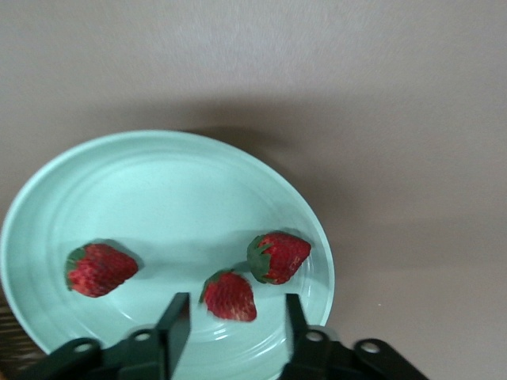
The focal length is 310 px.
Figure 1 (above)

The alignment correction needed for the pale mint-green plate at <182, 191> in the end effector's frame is 3 cm to the left and 6 cm up.
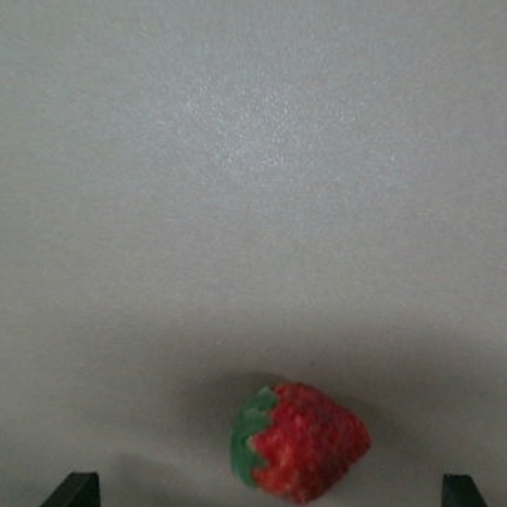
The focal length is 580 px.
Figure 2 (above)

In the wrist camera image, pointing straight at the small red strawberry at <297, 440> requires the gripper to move up.
